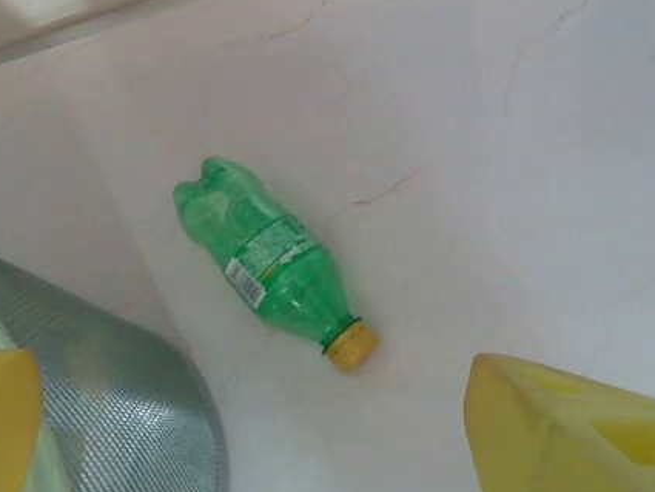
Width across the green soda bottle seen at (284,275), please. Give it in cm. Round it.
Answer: Somewhere near 6 cm.
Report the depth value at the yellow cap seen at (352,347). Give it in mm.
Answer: The depth is 351 mm.
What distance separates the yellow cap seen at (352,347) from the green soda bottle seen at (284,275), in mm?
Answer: Best guess: 57 mm.
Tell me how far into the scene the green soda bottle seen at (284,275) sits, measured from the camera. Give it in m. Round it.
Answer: I'd estimate 0.36 m.
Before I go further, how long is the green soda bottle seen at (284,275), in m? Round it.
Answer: Somewhere around 0.15 m.
